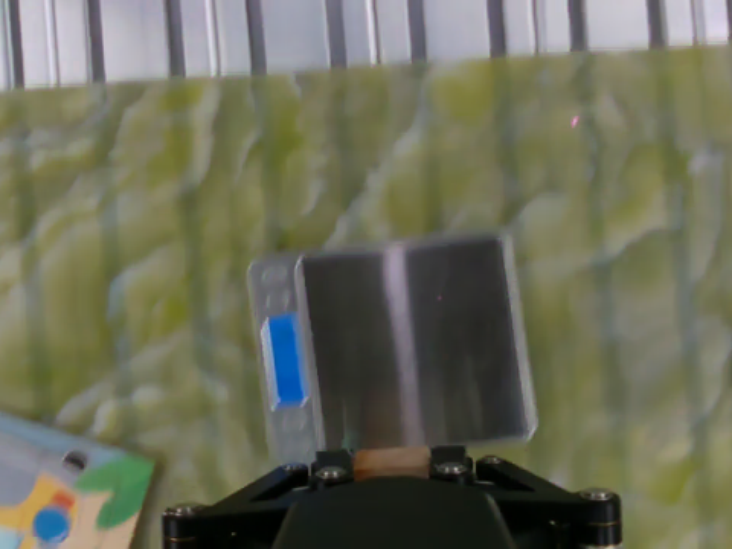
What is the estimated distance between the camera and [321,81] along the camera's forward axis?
0.352 metres

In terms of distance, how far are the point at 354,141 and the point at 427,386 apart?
129 mm

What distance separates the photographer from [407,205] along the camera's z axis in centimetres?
34.8

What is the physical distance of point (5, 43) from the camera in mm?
358

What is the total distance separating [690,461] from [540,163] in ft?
0.553

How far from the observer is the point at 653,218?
34.4cm

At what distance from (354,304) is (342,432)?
2.53 inches

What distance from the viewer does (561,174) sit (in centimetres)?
34.6

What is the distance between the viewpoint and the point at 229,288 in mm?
352

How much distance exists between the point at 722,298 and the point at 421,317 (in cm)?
15.3

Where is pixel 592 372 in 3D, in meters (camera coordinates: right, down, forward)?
(0.115, 0.050, 0.344)

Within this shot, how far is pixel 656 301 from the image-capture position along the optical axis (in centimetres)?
34.4

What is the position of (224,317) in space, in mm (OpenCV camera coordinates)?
(-71, 22, 351)

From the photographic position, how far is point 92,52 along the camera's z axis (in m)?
0.356

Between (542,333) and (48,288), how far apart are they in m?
0.250

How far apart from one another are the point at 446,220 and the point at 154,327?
6.16 inches

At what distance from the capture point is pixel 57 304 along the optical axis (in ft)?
1.162

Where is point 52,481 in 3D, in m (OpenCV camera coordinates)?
(-0.155, 0.102, 0.349)
